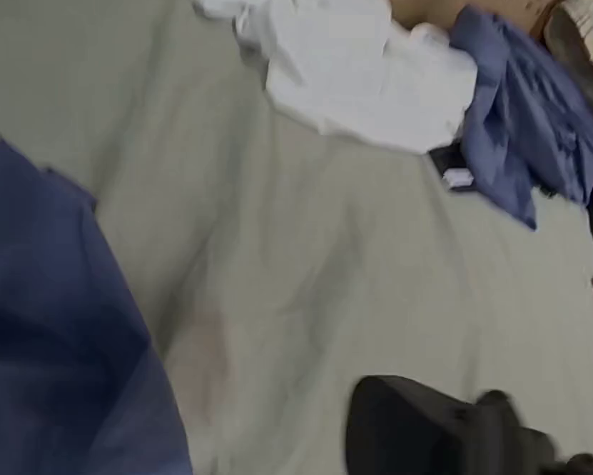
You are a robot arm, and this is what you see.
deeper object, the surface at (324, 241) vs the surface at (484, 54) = the surface at (484, 54)
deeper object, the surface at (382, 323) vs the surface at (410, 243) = the surface at (410, 243)
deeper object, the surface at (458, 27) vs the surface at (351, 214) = the surface at (458, 27)
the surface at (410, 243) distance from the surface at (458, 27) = 19 cm
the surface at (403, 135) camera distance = 27 cm
